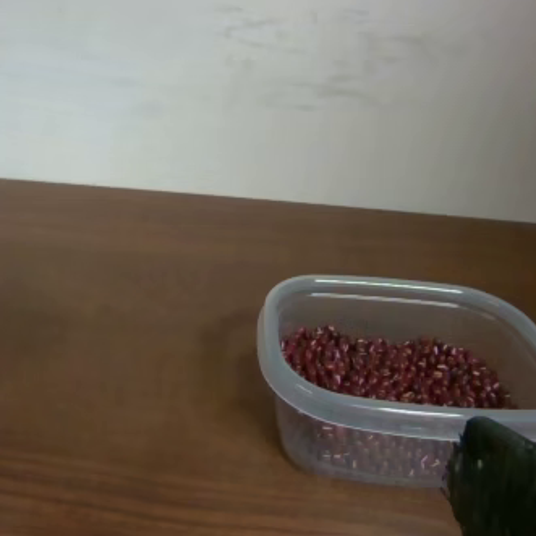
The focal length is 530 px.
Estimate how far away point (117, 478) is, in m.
0.285
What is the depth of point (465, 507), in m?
0.093
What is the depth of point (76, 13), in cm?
54.3
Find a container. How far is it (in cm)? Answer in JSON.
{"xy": [355, 439], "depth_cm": 26.5}
